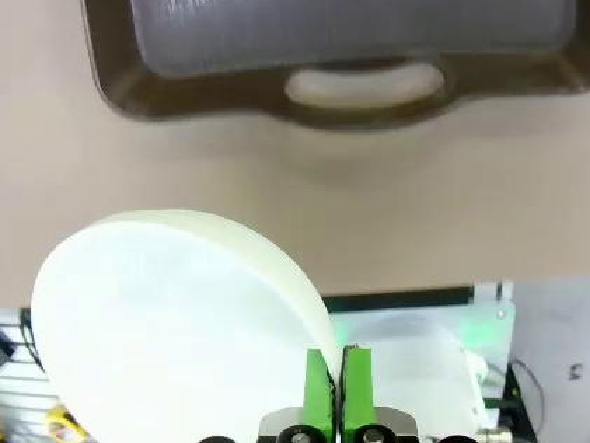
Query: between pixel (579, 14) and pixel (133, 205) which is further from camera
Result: pixel (133, 205)
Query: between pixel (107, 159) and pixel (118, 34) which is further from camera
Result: pixel (107, 159)
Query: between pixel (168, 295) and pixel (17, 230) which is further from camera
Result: pixel (17, 230)
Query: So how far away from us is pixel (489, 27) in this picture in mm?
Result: 253
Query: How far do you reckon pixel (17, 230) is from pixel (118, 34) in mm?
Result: 170
